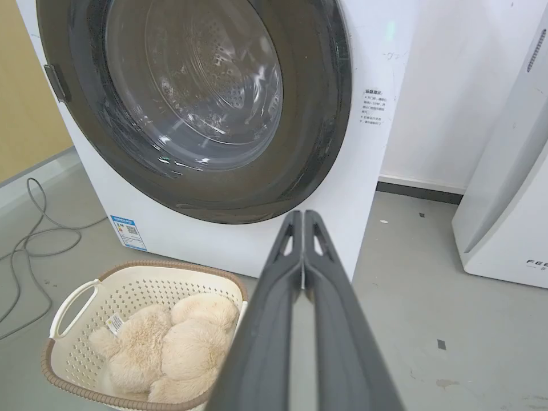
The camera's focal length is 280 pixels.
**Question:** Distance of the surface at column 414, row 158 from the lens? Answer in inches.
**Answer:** Approximately 35.0 inches.

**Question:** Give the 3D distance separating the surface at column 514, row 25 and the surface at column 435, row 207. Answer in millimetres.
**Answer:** Straight line: 554 millimetres.

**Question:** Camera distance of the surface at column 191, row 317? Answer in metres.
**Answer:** The depth is 0.539 metres.

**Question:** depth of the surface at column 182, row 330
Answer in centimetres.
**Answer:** I'd estimate 49.6 centimetres.

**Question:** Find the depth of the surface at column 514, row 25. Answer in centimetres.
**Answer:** 61.4 centimetres.

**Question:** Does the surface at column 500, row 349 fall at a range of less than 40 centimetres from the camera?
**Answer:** no

